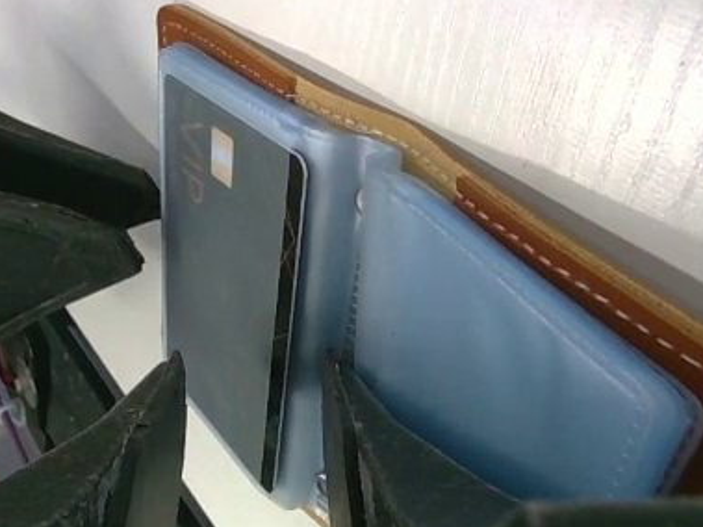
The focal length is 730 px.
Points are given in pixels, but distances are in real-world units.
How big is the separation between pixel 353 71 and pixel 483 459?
0.068 metres

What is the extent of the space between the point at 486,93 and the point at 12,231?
0.111m

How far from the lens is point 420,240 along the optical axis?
11.3 centimetres

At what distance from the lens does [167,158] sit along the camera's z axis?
6.67 inches

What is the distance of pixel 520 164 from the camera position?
106 mm

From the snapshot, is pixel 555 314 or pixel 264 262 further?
pixel 264 262

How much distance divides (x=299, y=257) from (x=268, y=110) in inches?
1.07

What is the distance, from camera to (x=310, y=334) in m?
0.142

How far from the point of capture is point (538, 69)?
10.0 centimetres

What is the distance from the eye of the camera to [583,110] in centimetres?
9.7

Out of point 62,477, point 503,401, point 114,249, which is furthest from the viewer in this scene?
point 114,249

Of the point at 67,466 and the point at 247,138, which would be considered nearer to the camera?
the point at 67,466

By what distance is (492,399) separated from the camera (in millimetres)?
107

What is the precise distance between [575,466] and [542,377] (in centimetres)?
1.2

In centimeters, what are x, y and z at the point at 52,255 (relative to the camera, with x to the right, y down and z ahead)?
(-7.0, -0.2, 16.5)

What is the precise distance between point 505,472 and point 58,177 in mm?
141

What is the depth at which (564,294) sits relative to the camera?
101 mm

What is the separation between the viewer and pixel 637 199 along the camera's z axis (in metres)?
0.094

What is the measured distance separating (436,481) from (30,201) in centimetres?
12.2

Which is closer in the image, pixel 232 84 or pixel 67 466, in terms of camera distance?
pixel 67 466

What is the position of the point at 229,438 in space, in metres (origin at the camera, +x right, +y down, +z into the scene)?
(-0.030, 0.043, 0.175)

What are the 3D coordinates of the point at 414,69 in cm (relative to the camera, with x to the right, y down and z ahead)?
(1.0, -3.1, 11.7)

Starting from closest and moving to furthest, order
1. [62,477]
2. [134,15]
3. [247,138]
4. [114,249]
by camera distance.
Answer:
[62,477], [247,138], [114,249], [134,15]
